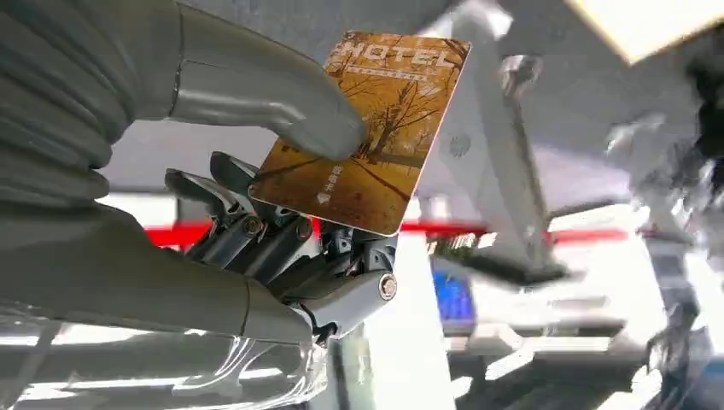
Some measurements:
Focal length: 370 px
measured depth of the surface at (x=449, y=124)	1.36 metres.
